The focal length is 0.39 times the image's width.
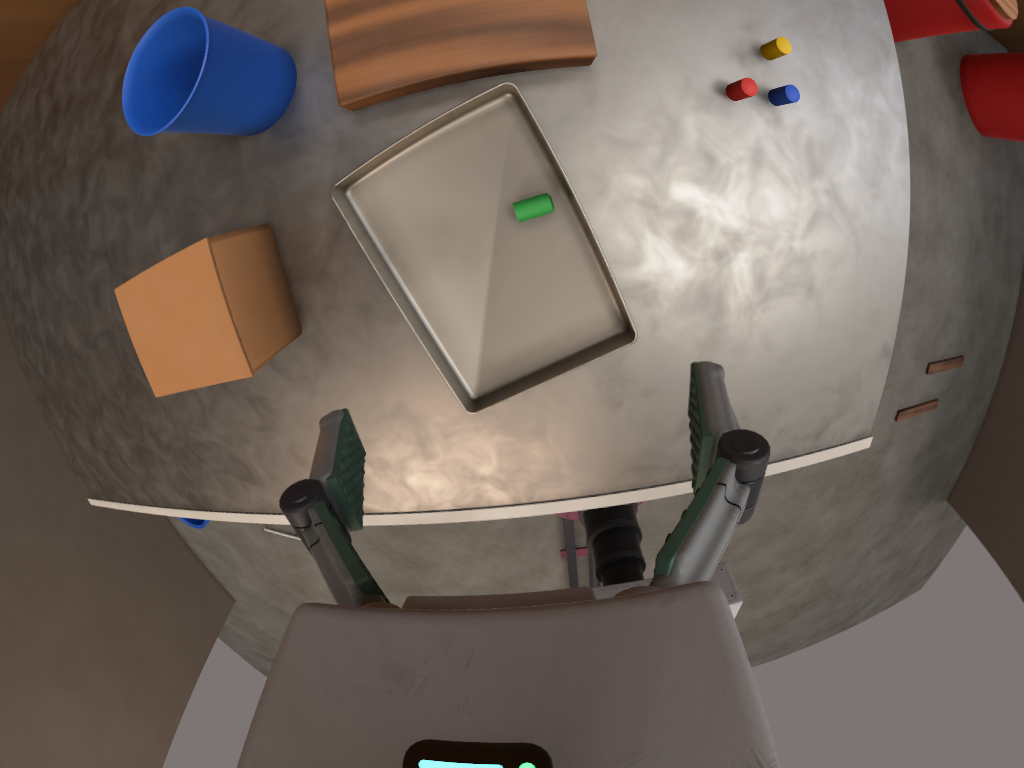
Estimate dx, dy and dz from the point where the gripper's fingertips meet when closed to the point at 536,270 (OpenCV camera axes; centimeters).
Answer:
(2.2, -12.5, 23.2)

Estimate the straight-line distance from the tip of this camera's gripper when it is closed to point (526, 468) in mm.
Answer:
366

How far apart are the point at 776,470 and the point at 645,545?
1415 mm

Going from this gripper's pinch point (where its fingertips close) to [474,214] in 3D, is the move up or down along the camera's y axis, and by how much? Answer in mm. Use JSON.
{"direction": "up", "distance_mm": 176}

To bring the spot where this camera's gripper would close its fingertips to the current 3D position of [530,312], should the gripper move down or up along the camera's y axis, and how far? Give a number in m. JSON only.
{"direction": "up", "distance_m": 0.085}

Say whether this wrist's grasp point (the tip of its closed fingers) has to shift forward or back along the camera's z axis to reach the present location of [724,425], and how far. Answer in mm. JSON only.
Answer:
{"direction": "back", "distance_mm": 51}

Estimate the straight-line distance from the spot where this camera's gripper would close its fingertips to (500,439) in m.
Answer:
0.337

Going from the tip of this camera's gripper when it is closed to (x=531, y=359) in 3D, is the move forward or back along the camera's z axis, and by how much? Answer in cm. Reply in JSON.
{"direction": "forward", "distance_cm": 27.8}

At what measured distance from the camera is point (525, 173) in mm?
345

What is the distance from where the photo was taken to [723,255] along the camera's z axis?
0.376 m

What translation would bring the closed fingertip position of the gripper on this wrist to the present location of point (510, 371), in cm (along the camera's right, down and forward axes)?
(-0.4, -2.5, 28.5)

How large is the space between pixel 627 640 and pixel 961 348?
273.4cm

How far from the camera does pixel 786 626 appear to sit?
2352 millimetres

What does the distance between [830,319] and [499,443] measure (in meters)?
0.465

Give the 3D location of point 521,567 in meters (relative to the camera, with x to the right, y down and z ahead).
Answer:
(0.047, 0.898, 1.823)

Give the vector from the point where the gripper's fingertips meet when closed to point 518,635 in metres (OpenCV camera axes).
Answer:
(-0.001, 0.026, -0.107)

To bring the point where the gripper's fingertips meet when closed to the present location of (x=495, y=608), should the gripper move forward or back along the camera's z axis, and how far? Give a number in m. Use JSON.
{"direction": "back", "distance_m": 0.100}

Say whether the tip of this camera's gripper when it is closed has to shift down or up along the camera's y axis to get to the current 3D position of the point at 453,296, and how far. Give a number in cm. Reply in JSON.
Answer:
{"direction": "up", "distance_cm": 10.1}

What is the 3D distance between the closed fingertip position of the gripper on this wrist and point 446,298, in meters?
0.276

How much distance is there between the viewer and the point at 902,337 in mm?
1202
